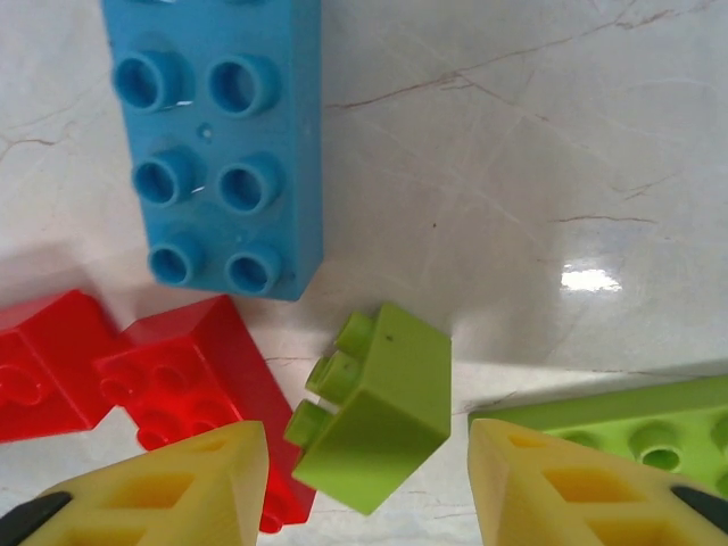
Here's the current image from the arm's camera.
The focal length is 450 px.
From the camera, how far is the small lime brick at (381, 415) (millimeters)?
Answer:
81mm
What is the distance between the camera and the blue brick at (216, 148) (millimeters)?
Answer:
77mm
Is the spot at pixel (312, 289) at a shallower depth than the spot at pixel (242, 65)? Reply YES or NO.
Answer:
NO
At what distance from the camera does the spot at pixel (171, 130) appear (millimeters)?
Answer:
77mm
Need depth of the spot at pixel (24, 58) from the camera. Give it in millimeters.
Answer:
96mm
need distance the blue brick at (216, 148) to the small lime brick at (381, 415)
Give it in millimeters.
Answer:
56mm
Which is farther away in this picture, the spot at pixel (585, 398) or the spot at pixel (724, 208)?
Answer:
The spot at pixel (585, 398)
